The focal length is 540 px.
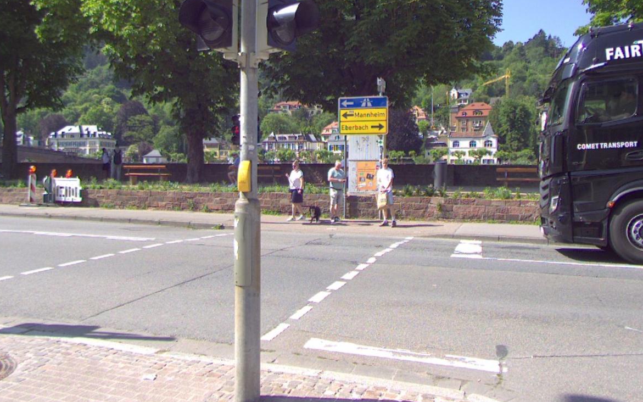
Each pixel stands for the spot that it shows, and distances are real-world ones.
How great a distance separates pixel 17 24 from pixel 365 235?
2087cm

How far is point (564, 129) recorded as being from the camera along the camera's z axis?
9.52m

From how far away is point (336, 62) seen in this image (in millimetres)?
23871

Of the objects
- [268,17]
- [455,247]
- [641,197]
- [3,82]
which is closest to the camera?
[268,17]

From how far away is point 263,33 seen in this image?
9.98ft

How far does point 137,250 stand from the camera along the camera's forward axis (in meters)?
9.03

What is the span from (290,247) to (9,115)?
24.3 metres

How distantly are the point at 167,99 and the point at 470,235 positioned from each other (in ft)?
47.2

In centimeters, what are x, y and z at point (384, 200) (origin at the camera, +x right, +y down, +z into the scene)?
(168, -4, 1484)

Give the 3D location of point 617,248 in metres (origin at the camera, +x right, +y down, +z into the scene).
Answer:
(4.78, 0.72, 9.29)

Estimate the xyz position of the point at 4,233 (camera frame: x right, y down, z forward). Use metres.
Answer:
(-6.60, 0.66, 10.85)

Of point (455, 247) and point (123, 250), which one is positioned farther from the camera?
point (455, 247)

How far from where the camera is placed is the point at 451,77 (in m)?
19.6

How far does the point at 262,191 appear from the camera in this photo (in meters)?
17.5

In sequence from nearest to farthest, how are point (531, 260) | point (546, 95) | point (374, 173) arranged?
point (531, 260) < point (546, 95) < point (374, 173)

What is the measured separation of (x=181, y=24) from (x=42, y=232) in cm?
974

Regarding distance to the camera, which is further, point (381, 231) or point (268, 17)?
point (381, 231)

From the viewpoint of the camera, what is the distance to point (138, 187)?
18.9 meters

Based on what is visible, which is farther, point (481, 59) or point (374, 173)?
point (481, 59)

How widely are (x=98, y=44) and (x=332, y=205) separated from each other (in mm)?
10938

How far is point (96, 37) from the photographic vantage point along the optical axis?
22.9 m

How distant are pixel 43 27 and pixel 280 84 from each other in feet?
34.5

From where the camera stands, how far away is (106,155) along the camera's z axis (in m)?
28.3
